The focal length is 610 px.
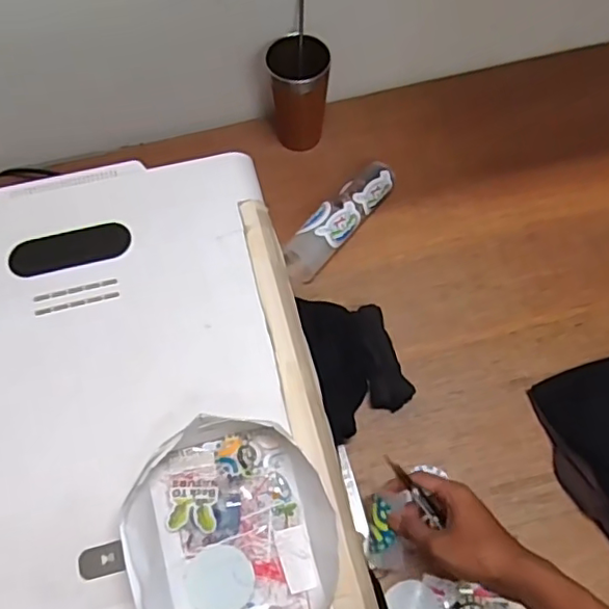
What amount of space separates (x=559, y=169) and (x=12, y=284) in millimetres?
735

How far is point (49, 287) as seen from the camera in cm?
61.2

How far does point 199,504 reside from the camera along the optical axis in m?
0.507

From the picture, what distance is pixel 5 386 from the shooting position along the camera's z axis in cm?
57.4

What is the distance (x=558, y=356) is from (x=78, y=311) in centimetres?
56.8

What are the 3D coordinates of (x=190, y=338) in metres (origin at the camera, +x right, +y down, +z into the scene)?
(-0.110, 0.033, 0.587)

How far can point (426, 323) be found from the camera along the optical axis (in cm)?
77.1

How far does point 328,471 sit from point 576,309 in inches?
17.55

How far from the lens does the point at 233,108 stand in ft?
2.967

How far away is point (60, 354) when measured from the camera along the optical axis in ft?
1.923

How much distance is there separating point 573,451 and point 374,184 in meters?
0.411

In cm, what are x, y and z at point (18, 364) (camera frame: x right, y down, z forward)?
(-27.4, 5.7, 58.1)

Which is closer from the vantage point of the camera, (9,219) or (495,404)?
(9,219)

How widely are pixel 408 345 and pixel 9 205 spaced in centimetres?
48.7

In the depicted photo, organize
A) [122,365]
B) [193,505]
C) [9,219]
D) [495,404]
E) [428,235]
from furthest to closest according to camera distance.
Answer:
[428,235] > [495,404] > [9,219] > [122,365] > [193,505]

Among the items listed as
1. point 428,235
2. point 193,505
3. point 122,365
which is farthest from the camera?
point 428,235

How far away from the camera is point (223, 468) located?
526mm

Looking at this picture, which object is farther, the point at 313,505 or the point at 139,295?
the point at 139,295

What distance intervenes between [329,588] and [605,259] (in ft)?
1.938

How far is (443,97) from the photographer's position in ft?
2.962

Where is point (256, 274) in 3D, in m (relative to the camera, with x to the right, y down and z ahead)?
(-0.049, -0.030, 0.612)

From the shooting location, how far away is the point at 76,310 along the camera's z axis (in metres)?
0.599
